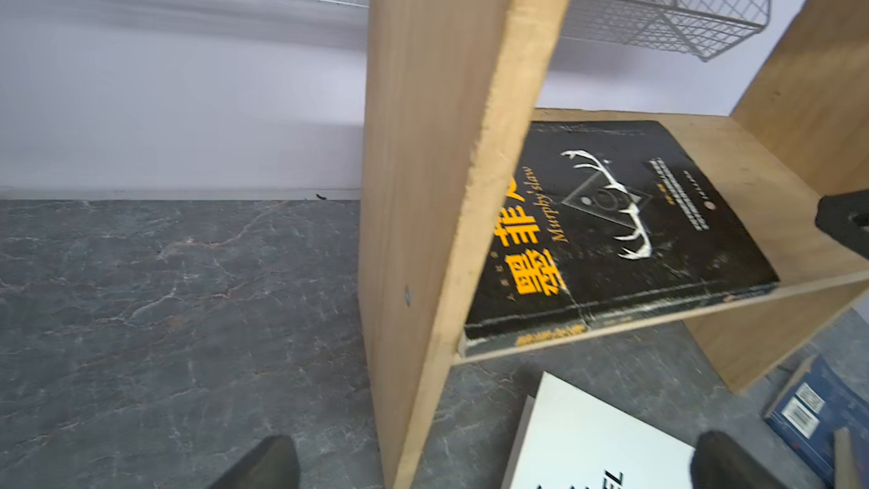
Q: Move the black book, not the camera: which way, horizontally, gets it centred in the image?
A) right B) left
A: B)
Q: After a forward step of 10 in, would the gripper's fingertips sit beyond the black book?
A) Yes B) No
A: A)
